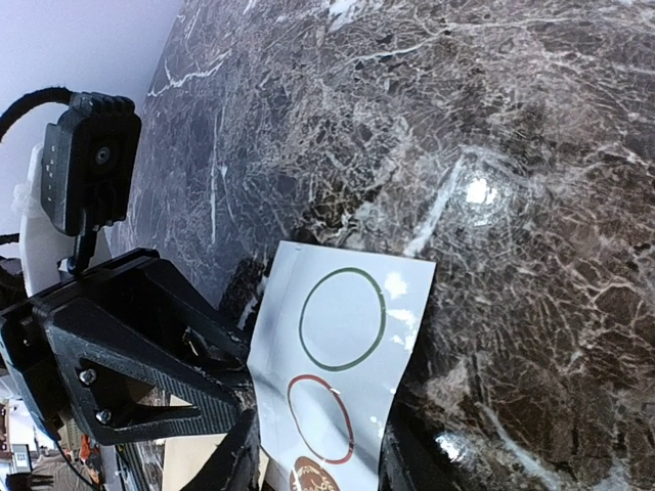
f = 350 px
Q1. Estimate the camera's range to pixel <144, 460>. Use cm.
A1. Estimated at 30.4 cm.

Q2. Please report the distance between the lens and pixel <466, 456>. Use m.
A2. The camera is 0.075 m from pixel <466, 456>.

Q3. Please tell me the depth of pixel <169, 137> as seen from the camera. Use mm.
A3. That's 291 mm.

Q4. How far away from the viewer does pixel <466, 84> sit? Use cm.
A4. Looks like 8.6 cm.

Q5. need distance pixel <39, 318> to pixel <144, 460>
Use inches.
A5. Just about 11.9 in.

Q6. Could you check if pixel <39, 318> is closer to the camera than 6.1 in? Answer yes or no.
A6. Yes

